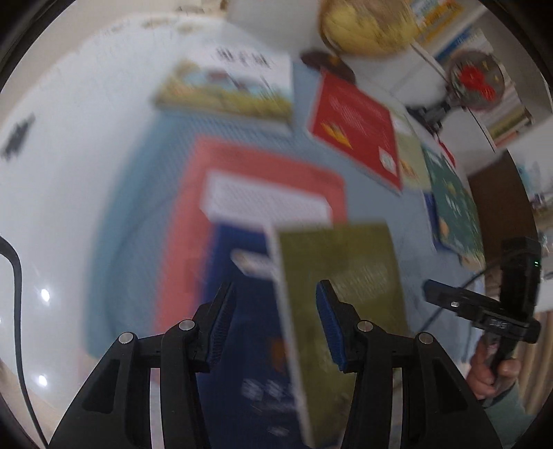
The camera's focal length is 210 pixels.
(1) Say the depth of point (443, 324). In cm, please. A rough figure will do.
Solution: 25
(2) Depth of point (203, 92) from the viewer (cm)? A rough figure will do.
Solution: 20
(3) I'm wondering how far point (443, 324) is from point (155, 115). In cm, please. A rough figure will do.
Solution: 51
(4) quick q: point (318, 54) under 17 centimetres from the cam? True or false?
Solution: false
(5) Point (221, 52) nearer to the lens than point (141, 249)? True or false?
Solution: false
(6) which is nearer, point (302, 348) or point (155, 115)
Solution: point (302, 348)
